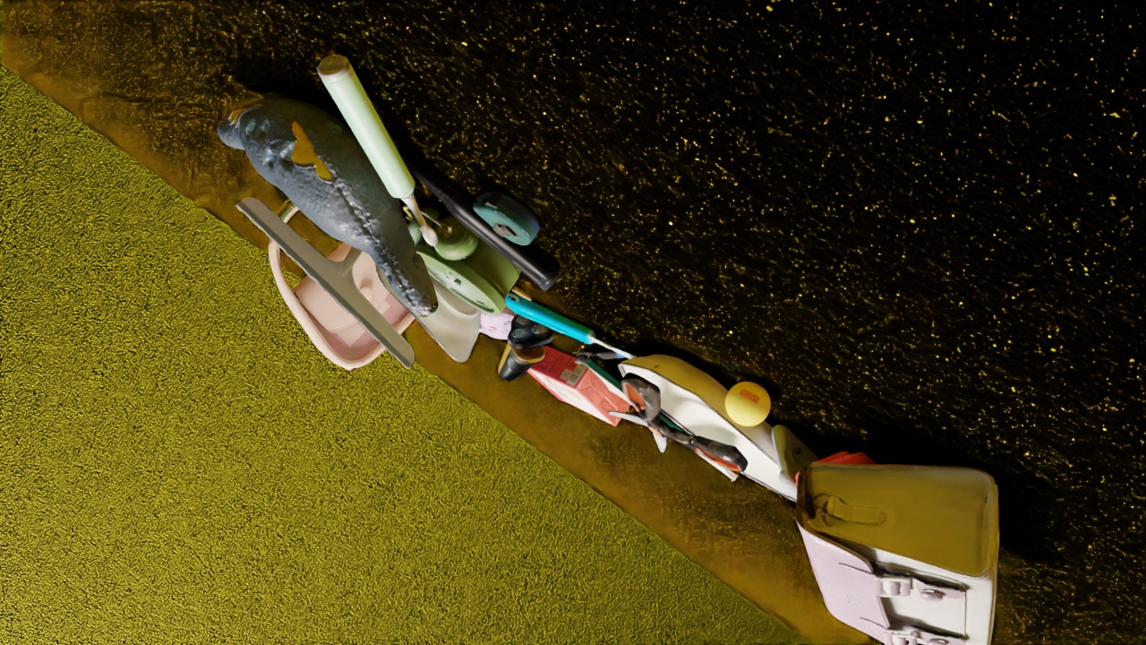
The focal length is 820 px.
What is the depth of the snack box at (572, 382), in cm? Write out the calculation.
Edges: (537, 362), (620, 422)
Physical span parallel to the image plane ≈ 14.8 cm
Apparent span = √((620 − 537)² + (422 − 362)²) = 102 px
Distance from the camera = focal length × physical span ÷ apparent span = 820 × 14.8 ÷ 102 = 119.0 cm
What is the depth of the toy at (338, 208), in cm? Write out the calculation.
Edges: (226, 116), (437, 307)
Physical span parallel to the image plane ≈ 28.2 cm
Apparent span = √((437 − 226)² + (307 − 116)²) = 285 px
Distance from the camera = focal length × physical span ÷ apparent span = 820 × 28.2 ÷ 285 = 81.1 cm
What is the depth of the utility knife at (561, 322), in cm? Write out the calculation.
Edges: (504, 298), (631, 358)
Physical span parallel to the image plane ≈ 16.4 cm
Apparent span = √((631 − 504)² + (358 − 298)²) = 140 px
Distance from the camera = focal length × physical span ÷ apparent span = 820 × 16.4 ÷ 140 = 96.1 cm
